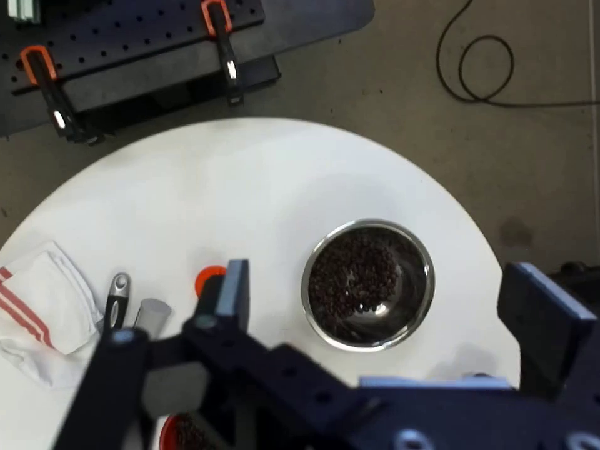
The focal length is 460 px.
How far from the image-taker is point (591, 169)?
5.547 ft

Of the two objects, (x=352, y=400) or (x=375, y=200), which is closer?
(x=352, y=400)

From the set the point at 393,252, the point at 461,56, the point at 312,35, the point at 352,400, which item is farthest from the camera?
the point at 461,56

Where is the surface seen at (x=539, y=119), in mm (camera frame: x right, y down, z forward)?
(835, -370, 1630)

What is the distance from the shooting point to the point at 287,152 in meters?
0.693

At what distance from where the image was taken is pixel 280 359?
96 millimetres

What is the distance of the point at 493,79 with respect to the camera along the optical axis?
1584 mm

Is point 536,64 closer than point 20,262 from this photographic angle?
No

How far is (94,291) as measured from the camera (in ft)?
2.221

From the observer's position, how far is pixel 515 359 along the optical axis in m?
0.799

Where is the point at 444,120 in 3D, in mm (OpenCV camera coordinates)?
(488, -353, 1574)

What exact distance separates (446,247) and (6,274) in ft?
2.170

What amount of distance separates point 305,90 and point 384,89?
0.264m

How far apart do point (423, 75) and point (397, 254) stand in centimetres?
103.8

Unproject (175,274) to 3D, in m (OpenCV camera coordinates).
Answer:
(-0.190, 0.076, 0.692)

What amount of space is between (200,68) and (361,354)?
1.648ft

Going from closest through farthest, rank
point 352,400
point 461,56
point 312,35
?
1. point 352,400
2. point 312,35
3. point 461,56

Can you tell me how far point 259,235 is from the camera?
704mm

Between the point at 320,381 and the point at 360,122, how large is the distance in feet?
4.913

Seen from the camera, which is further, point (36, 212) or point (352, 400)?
point (36, 212)

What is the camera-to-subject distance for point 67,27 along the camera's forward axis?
0.504 metres

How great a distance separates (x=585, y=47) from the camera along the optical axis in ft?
5.314

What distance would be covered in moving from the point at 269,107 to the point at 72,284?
95.9cm
